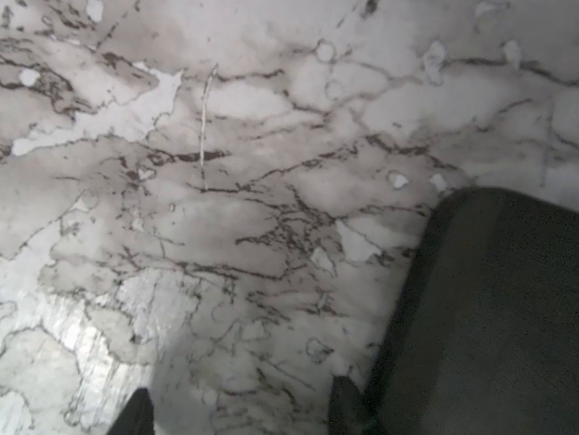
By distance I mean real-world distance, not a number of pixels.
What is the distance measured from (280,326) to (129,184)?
0.177ft

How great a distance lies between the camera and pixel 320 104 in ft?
0.305

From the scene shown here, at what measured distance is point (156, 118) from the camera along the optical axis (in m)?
0.087

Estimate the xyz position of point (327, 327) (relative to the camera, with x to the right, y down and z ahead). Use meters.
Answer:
(0.009, 0.027, 0.100)

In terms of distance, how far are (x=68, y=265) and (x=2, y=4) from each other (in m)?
0.066

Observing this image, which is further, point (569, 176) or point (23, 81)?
point (569, 176)

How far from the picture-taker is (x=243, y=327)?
0.317 feet

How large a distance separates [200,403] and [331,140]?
0.248 feet

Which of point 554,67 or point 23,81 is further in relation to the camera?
point 554,67

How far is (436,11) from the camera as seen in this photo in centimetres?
9.5

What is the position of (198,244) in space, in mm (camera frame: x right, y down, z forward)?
(-25, 7, 92)

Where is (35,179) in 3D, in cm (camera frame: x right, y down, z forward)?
(-6.7, -0.9, 8.3)

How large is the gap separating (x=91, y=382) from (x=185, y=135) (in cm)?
6.9

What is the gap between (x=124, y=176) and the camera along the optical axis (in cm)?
8.7

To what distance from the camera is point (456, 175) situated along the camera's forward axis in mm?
101

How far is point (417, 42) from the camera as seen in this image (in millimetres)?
95

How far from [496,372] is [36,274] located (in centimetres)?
11.7

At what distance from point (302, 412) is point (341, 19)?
0.097 m

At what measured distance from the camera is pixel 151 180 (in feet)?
0.290

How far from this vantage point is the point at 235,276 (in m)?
0.095

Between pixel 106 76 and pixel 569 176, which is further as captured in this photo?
pixel 569 176
